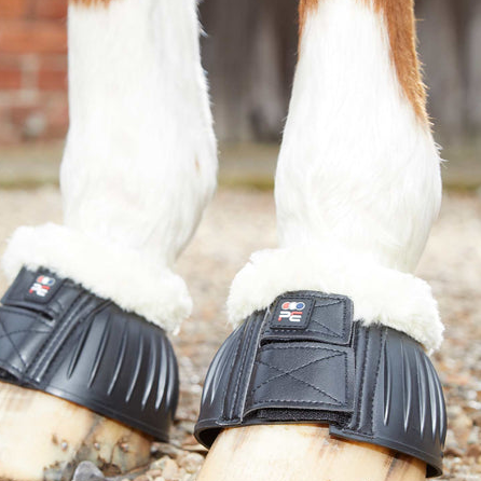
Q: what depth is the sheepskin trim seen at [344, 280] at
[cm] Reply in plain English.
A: The camera sees the sheepskin trim seen at [344, 280] at a depth of 78.5 centimeters.
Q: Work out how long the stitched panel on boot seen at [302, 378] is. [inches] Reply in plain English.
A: The longest side of the stitched panel on boot seen at [302, 378] is approximately 2.3 inches.
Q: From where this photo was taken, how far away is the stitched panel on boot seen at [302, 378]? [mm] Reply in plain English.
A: From the lens, the stitched panel on boot seen at [302, 378] is about 767 millimeters away.
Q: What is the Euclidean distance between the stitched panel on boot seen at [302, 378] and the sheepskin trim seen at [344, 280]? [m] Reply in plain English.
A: The distance of the stitched panel on boot seen at [302, 378] from the sheepskin trim seen at [344, 280] is about 0.065 meters.
